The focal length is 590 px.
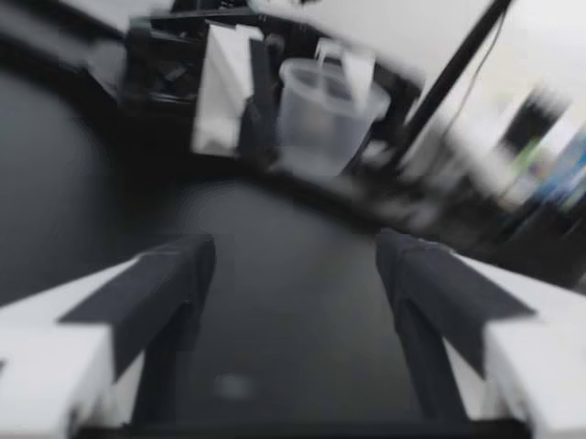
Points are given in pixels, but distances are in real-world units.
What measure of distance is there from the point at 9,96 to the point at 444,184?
1.980ft

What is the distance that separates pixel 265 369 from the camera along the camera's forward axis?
15.65 inches

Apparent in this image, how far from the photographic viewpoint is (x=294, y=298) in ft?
1.570

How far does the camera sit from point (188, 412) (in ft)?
1.123

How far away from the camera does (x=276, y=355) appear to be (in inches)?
16.31

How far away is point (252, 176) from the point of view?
62.1 centimetres

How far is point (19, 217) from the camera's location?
410 mm

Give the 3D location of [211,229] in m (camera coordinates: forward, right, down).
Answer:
(0.507, -0.086, 0.011)

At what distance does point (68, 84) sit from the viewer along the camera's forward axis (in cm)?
58.3

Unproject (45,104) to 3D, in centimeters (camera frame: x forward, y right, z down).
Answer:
(54.0, -24.6, -10.4)

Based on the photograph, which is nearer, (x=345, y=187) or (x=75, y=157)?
(x=75, y=157)

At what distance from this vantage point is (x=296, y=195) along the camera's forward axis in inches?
24.92

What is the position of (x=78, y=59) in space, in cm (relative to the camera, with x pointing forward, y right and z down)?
(63.6, -25.4, -17.1)

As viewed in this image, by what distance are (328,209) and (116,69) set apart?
26.4 cm

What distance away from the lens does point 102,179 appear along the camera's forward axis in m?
0.492

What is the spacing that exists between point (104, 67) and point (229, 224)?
0.705ft

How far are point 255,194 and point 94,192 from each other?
0.552ft

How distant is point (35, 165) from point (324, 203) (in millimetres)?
299

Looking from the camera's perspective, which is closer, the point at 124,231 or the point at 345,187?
the point at 124,231

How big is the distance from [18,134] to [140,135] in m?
0.122

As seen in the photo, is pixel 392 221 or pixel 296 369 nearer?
pixel 296 369
